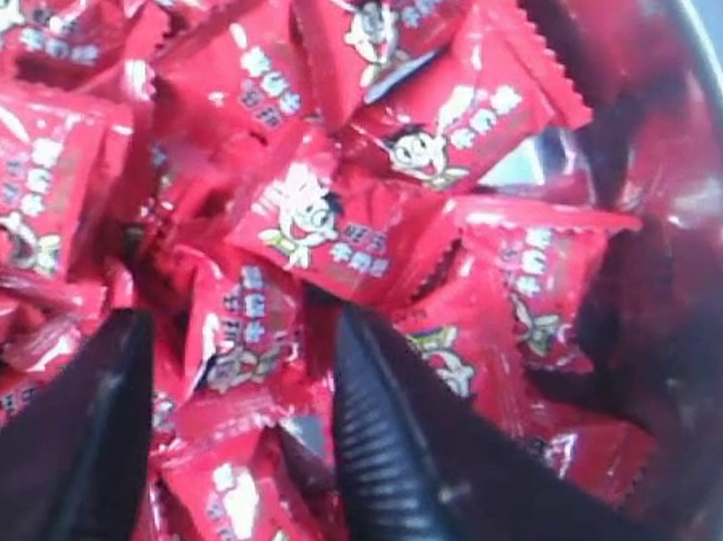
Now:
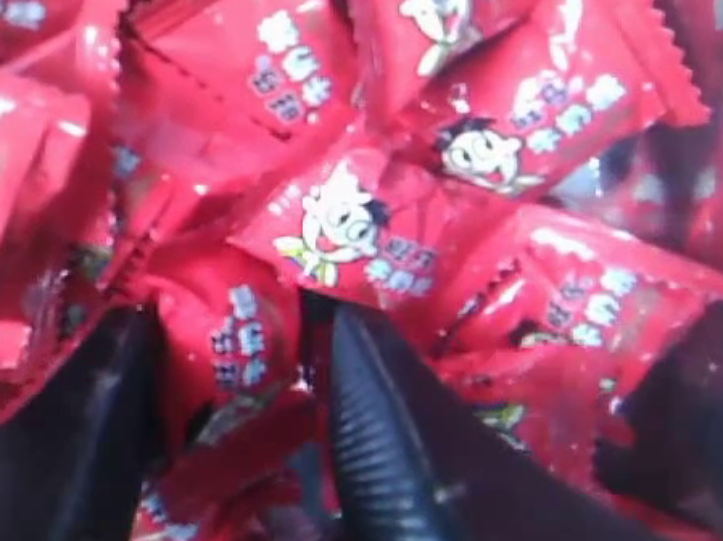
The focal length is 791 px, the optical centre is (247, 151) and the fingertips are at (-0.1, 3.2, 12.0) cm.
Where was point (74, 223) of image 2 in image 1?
[130, 201]
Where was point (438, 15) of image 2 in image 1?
[371, 43]
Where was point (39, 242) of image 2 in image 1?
[107, 217]
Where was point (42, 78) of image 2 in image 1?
[99, 95]
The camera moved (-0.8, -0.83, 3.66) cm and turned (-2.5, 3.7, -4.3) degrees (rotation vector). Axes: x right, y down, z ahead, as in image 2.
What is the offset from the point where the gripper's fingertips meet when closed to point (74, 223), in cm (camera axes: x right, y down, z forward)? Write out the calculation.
Match in image 1: (130, 201)
Lens distortion: small
Corrected for the turn = (130, 201) rotated by (2.5, -3.7, 4.3) degrees = (75, 156)
Disparity in y = 156 - 223 = -67 px
Pixels from centre = 156 - 151 = 5 px
Depth = (focal length · move down - pixels from centre · move ahead) / disparity = (791 · (-0.83) - 5 · 3.66) / (-67) = (-656.53 - 18.3) / (-67) = -674.83 / (-67) = 10.1 cm
Right of the camera = (x - centre x) · depth / focal length = (74 - 247) · 10.1 / 791 = -2.2 cm
Down from the camera = (y - centre y) · depth / focal length = (223 - 151) · 10.1 / 791 = 0.9 cm
From the fingertips = (right, down, depth) - fingertips = (-2.2, 0.9, 10.1) - (-0.1, 3.2, 12.0) = (-2.1, -2.3, -1.9) cm
Between the fingers? no
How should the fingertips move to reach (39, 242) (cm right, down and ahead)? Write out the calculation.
Match in image 1: (107, 217)
Lens distortion: small
Corrected for the turn = (107, 217) rotated by (2.5, -3.7, 4.3) degrees = (51, 170)
Disparity in y = 170 - 242 = -72 px
Pixels from centre = 170 - 151 = 19 px
Depth = (focal length · move down - pixels from centre · move ahead) / disparity = (791 · (-0.83) - 19 · 3.66) / (-72) = (-656.53 - 69.54) / (-72) = -726.07 / (-72) = 10.1 cm
Right of the camera = (x - centre x) · depth / focal length = (39 - 247) · 10.1 / 791 = -2.7 cm
Down from the camera = (y - centre y) · depth / focal length = (242 - 151) · 10.1 / 791 = 1.2 cm
From the fingertips = (right, down, depth) - fingertips = (-2.7, 1.2, 10.1) - (-0.1, 3.2, 12.0) = (-2.6, -2.0, -1.9) cm
Between the fingers? no
